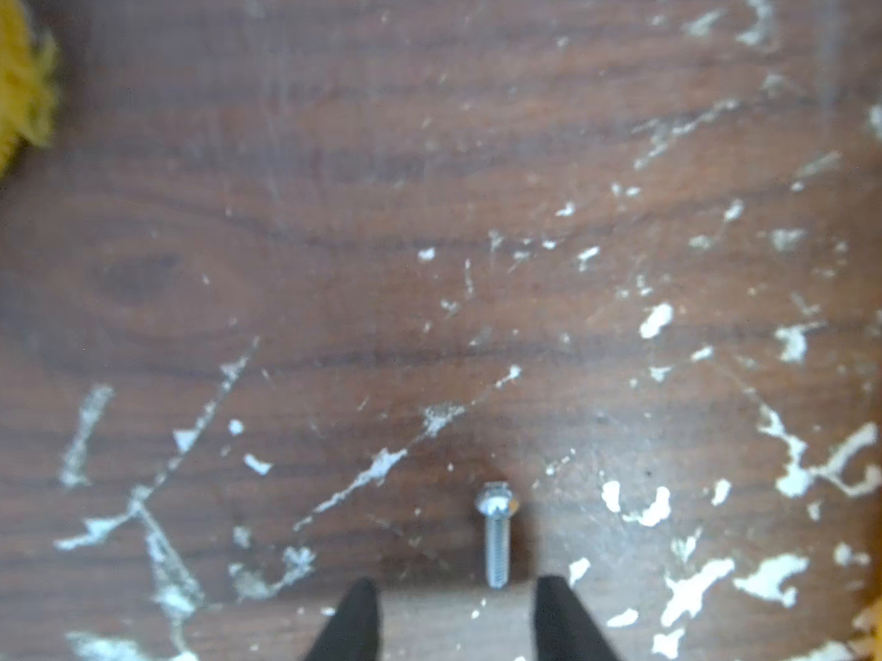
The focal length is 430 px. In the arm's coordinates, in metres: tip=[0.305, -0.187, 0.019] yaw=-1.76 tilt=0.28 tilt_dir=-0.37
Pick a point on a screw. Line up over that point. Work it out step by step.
Screw: pixel (494, 503)
Spot straight below the gripper: (449, 573)
Gap right in the picture ≈ 0.010 m
Gap up in the picture ≈ 0.019 m
Picture right, in the arm's axes = (cos(yaw), sin(yaw)) = (cos(-1.76), sin(-1.76)) = (-0.188, -0.982)
Picture up, in the arm's axes = (-sin(yaw), cos(yaw)) = (0.982, -0.188)
Move = gap right · picture right + gap up · picture up = 0.010 · (-0.188, -0.982) + 0.019 · (0.982, -0.188) = (0.017, -0.013) m
Goal = tip + move = (0.305, -0.187) + (0.017, -0.013) = (0.322, -0.200) m
Length of the move = √(0.017² + (-0.013)²) = 0.021 m
Lined up before moving (within 0.02 m)? 0.021 ≥ 0.02, so no
